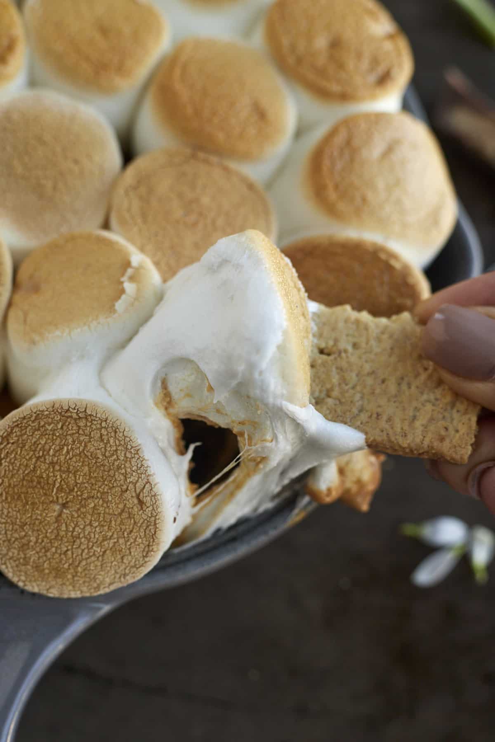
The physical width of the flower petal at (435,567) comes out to 0.7 cm.
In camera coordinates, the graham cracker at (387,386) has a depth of 18.2 cm.
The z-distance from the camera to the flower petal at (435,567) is 27.4 cm.
